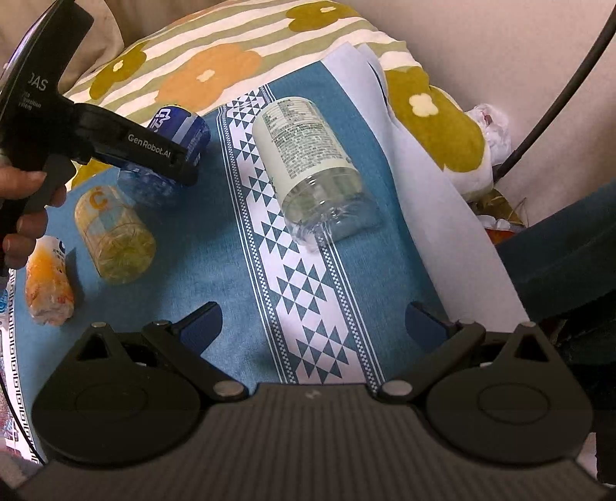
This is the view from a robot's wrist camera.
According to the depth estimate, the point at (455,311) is 15.1 centimetres from the camera.
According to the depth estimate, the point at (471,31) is 43.6 centimetres from the camera.
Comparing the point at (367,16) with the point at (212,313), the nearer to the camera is the point at (212,313).
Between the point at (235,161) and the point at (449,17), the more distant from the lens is the point at (449,17).
